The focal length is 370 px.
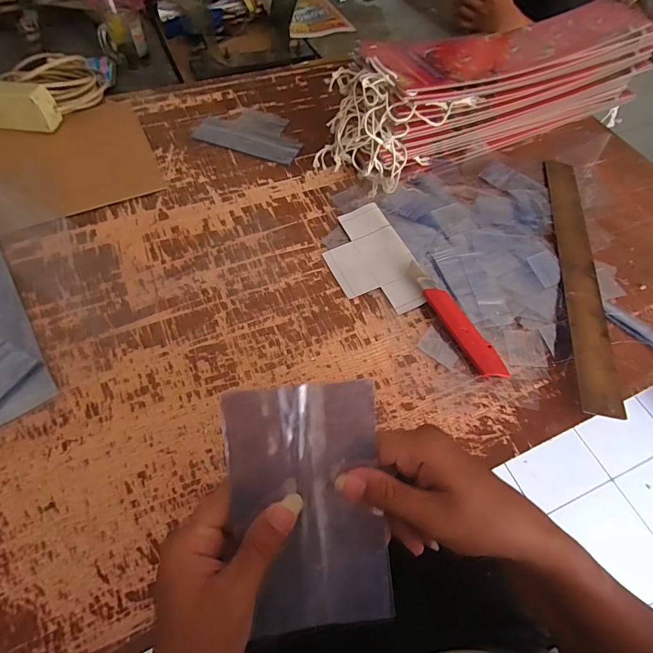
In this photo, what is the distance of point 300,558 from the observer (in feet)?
0.859

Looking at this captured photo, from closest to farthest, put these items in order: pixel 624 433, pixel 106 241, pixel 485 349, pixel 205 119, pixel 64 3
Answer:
pixel 485 349, pixel 106 241, pixel 205 119, pixel 64 3, pixel 624 433

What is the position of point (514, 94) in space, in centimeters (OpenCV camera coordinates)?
(28.8, -35.5, 57.6)

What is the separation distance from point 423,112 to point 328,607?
545 mm

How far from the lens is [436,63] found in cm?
52.1

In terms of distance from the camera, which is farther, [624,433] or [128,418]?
[624,433]

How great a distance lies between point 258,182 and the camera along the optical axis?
0.566m

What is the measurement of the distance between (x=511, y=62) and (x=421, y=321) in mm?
433

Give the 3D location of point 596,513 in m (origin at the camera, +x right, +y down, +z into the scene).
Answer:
(0.912, 0.633, 1.238)

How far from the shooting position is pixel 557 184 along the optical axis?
1.899 feet

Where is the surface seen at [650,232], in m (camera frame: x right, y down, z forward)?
(0.475, -0.137, 0.544)

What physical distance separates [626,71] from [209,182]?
0.760m

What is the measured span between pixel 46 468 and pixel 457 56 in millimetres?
718

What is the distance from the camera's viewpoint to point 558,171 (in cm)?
59.6

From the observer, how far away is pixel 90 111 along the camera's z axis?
61.9 cm

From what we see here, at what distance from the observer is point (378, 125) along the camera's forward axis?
0.504 metres

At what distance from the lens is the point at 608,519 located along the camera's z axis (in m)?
1.218

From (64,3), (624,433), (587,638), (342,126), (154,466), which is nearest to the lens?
(587,638)

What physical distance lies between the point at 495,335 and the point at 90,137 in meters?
0.663

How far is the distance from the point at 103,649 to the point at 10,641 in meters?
0.075

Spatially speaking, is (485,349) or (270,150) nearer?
(485,349)

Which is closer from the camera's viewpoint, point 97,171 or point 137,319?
point 137,319

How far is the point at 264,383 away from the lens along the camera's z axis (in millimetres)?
410
